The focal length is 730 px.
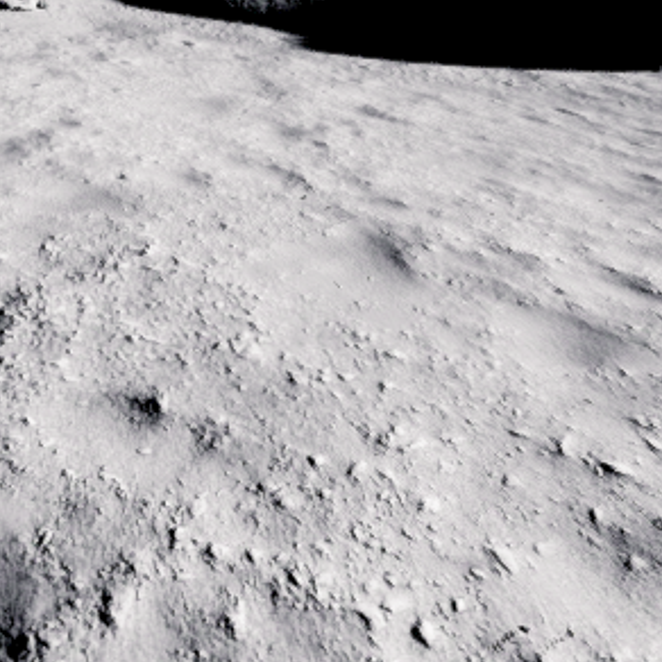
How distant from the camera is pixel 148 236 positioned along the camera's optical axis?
565 centimetres

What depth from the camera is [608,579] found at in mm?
3292

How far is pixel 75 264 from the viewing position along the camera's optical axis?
510 cm

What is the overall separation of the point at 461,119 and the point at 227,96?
13.1 ft

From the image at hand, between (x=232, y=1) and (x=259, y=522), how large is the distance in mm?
20723

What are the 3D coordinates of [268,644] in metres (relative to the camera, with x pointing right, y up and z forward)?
(-0.23, -1.06, 2.81)

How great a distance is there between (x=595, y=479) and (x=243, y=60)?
13.4m

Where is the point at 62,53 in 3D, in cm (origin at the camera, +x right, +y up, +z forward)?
(-510, 524, 1265)

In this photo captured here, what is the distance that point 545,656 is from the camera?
9.66 ft

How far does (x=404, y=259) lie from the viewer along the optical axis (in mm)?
5918

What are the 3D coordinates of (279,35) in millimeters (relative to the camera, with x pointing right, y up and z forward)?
(-1490, 8709, 20035)

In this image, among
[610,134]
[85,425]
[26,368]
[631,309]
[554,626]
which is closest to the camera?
[554,626]

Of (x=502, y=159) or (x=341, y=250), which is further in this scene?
(x=502, y=159)

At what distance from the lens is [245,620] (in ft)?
9.44

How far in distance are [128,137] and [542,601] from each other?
685 cm

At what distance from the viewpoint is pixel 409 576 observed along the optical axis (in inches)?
124

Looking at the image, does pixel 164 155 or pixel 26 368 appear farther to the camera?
pixel 164 155

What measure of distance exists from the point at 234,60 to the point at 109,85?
479cm

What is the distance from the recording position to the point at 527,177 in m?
8.79

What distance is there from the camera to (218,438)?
3700 mm

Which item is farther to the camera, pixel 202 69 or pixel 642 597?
pixel 202 69

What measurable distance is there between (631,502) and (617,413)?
28.5 inches

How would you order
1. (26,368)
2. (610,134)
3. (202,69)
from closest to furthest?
(26,368) → (610,134) → (202,69)
